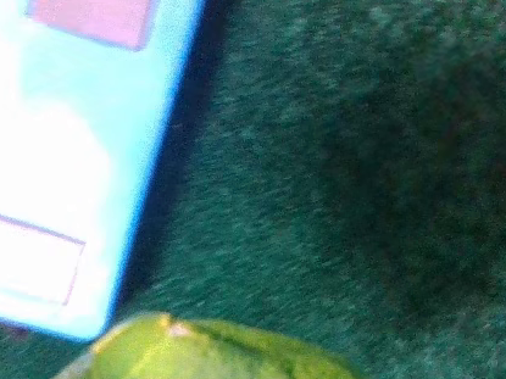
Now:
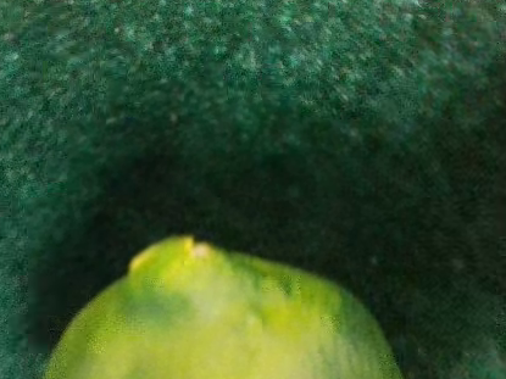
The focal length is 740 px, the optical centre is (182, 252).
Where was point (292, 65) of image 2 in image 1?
[474, 43]
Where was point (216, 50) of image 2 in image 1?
[426, 30]
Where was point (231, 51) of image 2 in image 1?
[435, 31]
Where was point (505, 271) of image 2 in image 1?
out of view
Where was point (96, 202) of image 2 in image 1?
[329, 125]
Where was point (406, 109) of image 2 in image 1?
out of view
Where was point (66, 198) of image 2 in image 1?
[309, 120]
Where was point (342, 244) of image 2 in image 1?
[490, 167]
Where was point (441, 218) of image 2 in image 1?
out of view
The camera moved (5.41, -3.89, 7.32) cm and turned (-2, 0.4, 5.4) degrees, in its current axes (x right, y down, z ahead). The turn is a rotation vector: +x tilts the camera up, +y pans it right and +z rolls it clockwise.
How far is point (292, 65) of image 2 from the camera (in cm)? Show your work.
In image 1: (474, 43)
Lens distortion: small
Without the rotation = (474, 43) rotated by (2, -0.4, -5.4) degrees = (449, -11)
Disparity in x = 449 − 292 = 157 px
Pixels from centre = 449 − 182 = 267 px
Depth = (focal length × move right − pixels from centre × move ahead) ÷ disparity = (740 × 5.41 − 267 × 7.32) ÷ 157 = (4003.4 − 1954.44) ÷ 157 = 2048.96 ÷ 157 = 13.1 cm
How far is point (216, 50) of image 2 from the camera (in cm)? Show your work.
In image 1: (426, 30)
Lens distortion: small
Without the rotation = (426, 30) rotated by (2, -0.4, -5.4) degrees = (400, -20)
Disparity in x = 400 − 216 = 184 px
Pixels from centre = 400 − 182 = 218 px
Depth = (focal length × move right − pixels from centre × move ahead) ÷ disparity = (740 × 5.41 − 218 × 7.32) ÷ 184 = (4003.4 − 1595.76) ÷ 184 = 2407.64 ÷ 184 = 13.1 cm
